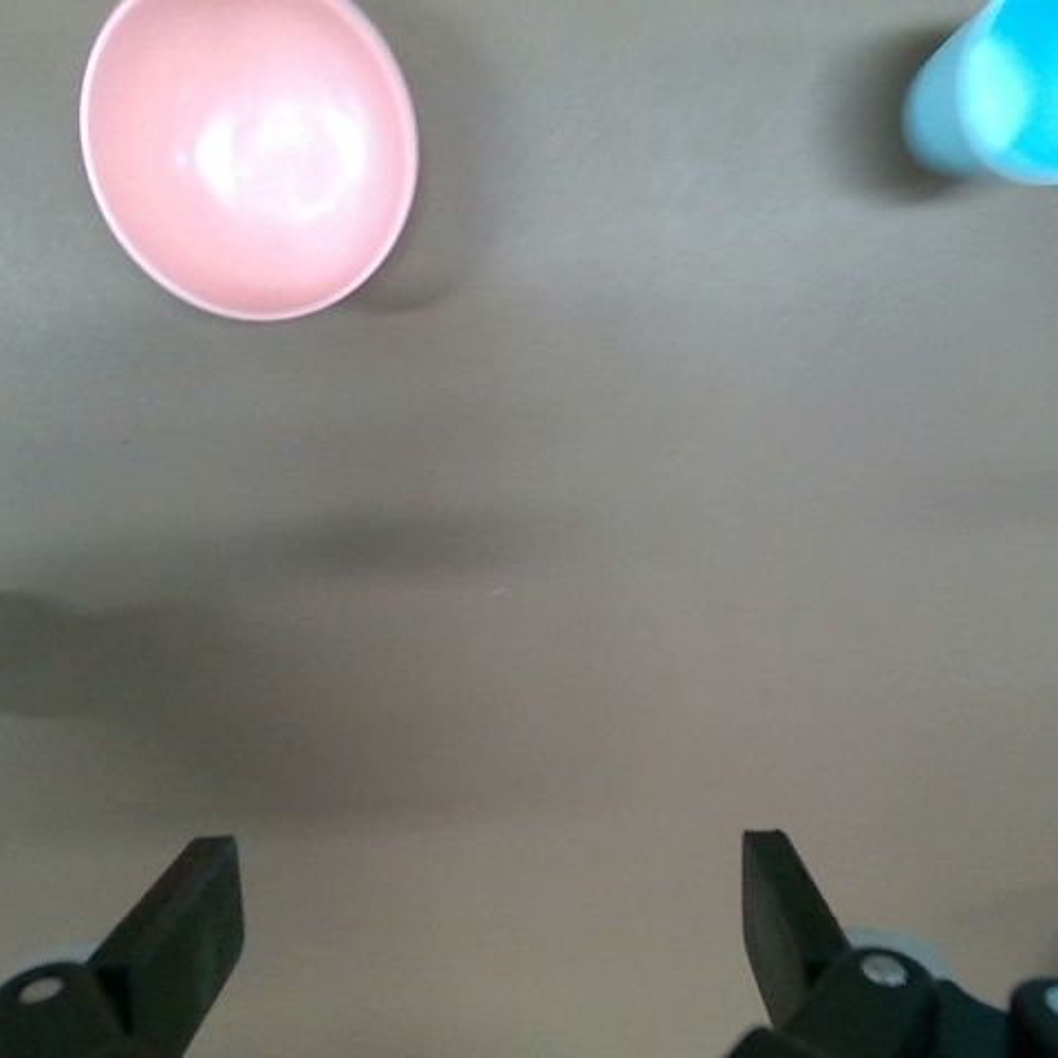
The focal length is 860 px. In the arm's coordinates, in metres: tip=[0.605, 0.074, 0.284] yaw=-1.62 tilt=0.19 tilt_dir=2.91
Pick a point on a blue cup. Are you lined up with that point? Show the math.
Blue cup: at (1043, 89)
Spot straight below the gripper: (544, 482)
Offset right in the picture ≈ 0.220 m
Offset up in the picture ≈ 0.176 m
Picture right, in the arm's axes = (cos(yaw), sin(yaw)) = (cos(-1.62), sin(-1.62)) = (-0.049, -0.999)
Picture up, in the arm's axes = (-sin(yaw), cos(yaw)) = (0.999, -0.049)
Move = offset right × picture right + offset up × picture up = 0.220 × (-0.049, -0.999) + 0.176 × (0.999, -0.049) = (0.165, -0.228) m
Target = tip + move = (0.605, 0.074) + (0.165, -0.228) = (0.770, -0.154) m
Distance to move = √(0.165² + (-0.228)²) = 0.281 m
Lined up (within 0.02 m)? 0.281 ≥ 0.02, so no
